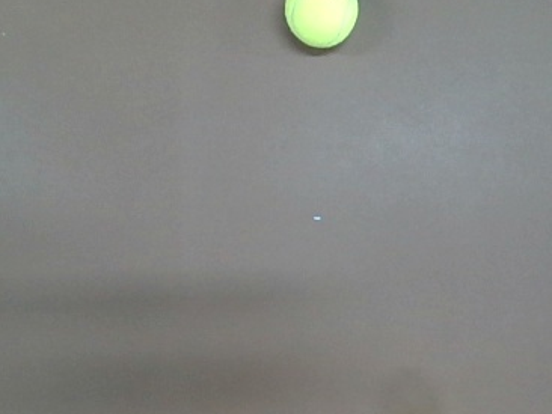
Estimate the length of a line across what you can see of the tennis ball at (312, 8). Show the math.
Real size ≈ 6.6 cm
Edge pixels: (285, 8), (358, 8)
Size in pixels = 358 - 285 = 73 px
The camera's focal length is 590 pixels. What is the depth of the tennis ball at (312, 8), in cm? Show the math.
Distance = focal length * real size / size in pixels = 590 * 6.6 / 73 = 53.3 cm
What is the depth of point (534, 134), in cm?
59.3
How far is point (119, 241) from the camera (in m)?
0.612
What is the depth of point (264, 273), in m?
0.616
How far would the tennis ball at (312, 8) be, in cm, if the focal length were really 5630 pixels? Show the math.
Distance = focal length * real size / size in pixels = 5630 * 6.6 / 73 = 509.0 cm
